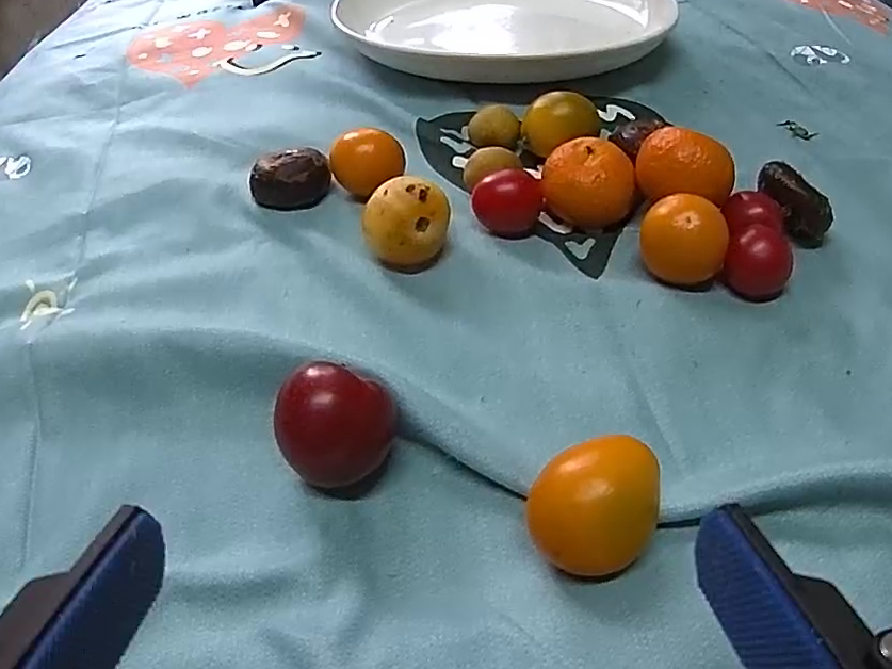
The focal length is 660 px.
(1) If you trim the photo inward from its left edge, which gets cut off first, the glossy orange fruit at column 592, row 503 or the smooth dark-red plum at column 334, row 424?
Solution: the smooth dark-red plum
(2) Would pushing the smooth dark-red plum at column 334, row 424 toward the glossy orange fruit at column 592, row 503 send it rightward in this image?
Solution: yes
